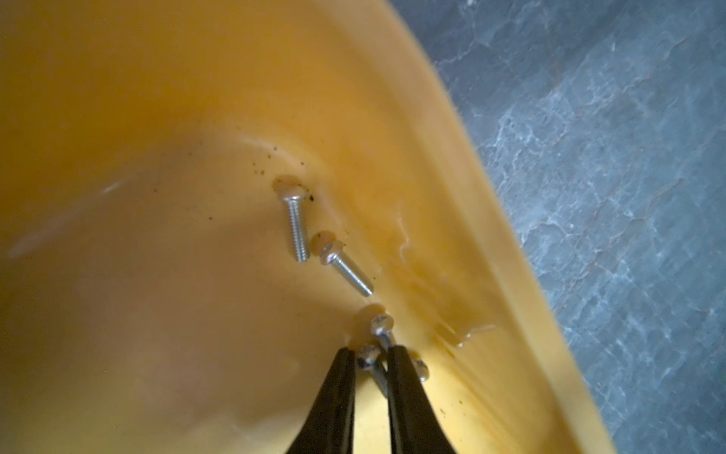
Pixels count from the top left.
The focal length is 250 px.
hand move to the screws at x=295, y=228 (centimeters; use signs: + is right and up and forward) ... -2, +5, +1
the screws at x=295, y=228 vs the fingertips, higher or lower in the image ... higher
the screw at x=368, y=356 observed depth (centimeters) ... 10
